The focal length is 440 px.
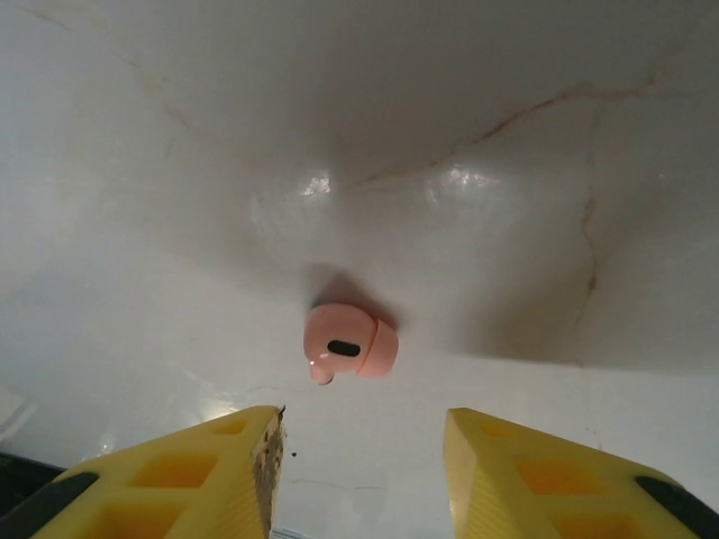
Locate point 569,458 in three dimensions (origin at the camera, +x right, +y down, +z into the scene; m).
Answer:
(0.033, 0.030, 0.069)

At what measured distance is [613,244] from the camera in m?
0.074

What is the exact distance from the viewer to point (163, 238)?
0.108 m

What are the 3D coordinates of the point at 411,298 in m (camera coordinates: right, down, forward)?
(0.012, 0.006, 0.096)

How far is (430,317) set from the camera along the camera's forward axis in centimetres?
9.9

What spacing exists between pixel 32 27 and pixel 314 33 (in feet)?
0.179

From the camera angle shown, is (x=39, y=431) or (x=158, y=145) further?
(x=39, y=431)

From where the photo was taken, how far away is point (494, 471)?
65mm

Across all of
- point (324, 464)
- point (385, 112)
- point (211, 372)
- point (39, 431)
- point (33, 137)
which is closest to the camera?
point (385, 112)

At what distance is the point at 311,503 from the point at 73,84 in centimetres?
19.3

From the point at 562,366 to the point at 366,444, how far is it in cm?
7.7

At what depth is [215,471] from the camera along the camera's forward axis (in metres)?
0.065

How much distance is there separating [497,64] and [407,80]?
0.043 ft

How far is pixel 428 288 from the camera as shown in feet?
0.305

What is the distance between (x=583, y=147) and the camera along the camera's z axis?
0.065 meters

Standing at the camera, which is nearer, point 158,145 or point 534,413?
point 158,145

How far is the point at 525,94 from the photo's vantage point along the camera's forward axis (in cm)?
6.3

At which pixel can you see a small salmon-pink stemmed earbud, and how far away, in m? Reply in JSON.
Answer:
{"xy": [351, 349], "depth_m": 0.093}
